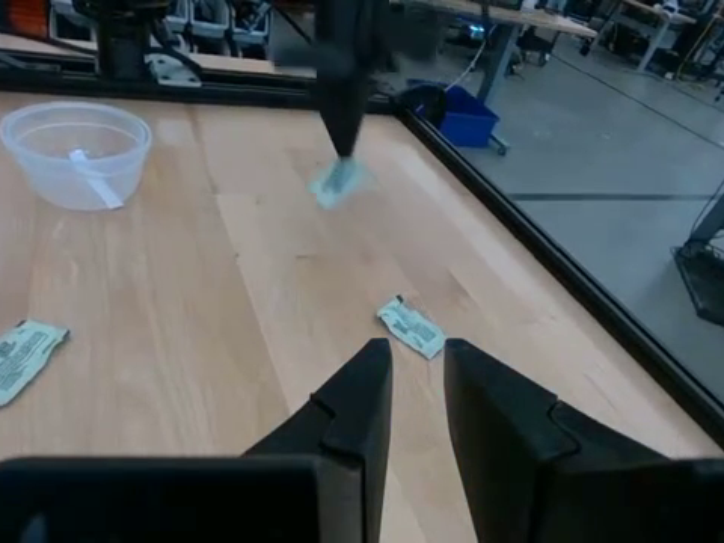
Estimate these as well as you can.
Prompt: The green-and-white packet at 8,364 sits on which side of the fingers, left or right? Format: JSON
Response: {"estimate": "left"}

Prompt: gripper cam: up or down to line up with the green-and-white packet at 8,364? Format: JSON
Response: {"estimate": "down"}

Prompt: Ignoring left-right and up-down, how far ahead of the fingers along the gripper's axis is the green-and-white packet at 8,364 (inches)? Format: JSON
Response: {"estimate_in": 5.5}

